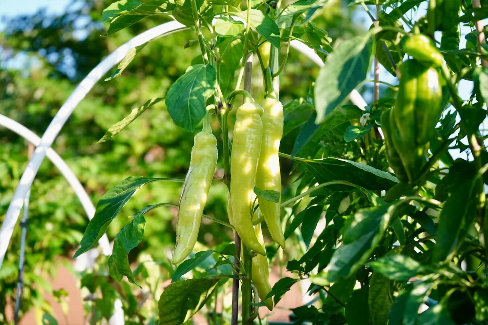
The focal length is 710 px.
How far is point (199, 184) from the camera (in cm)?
64.6
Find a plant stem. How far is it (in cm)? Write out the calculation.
Location: (287, 48)
Edges: (277, 76), (296, 15)
Apparent size = √((296 - 277)² + (76 - 15)²) = 64 px
Physical size ≈ 6.2 cm
Depth = focal length × physical size / apparent size = 710 × 6.2 / 64 = 68.8 cm
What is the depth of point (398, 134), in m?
0.54
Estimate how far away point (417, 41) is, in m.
0.51
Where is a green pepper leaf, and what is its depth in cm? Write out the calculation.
Location: (112, 209)
Edges: (72, 256), (142, 176)
Apparent size = √((142 - 72)² + (256 - 176)²) = 106 px
Physical size ≈ 10.4 cm
Depth = focal length × physical size / apparent size = 710 × 10.4 / 106 = 69.7 cm
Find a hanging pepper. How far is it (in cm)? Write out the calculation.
Location: (270, 161)
Edges: (269, 69), (279, 244)
Apparent size = √((279 - 269)² + (244 - 69)²) = 175 px
Physical size ≈ 16.3 cm
Depth = focal length × physical size / apparent size = 710 × 16.3 / 175 = 66.1 cm
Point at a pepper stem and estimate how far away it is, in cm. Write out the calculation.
Location: (270, 85)
Edges: (268, 66), (271, 98)
Apparent size = √((271 - 268)² + (98 - 66)²) = 32 px
Physical size ≈ 3.0 cm
Depth = focal length × physical size / apparent size = 710 × 3.0 / 32 = 66.6 cm
